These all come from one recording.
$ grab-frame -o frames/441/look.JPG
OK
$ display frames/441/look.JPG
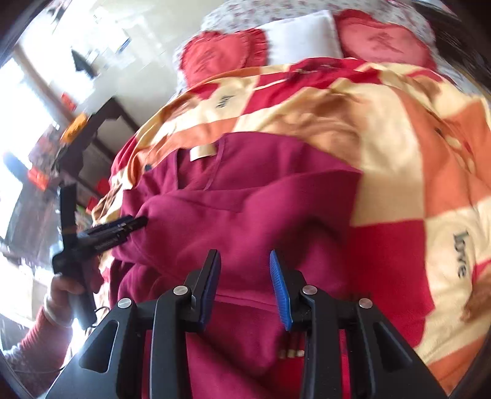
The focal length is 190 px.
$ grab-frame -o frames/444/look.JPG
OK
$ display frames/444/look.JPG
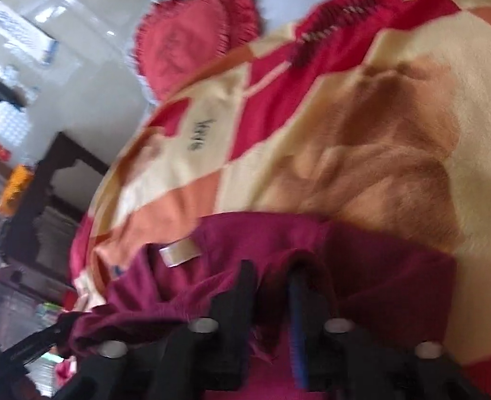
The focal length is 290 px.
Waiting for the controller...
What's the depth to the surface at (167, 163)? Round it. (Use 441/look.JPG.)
32cm
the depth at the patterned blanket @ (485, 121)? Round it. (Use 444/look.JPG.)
13cm
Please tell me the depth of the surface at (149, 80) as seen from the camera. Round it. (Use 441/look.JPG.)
112cm
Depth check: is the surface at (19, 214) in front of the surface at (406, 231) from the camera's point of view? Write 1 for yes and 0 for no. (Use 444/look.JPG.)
0
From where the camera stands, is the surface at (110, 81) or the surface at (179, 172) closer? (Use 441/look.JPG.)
the surface at (179, 172)
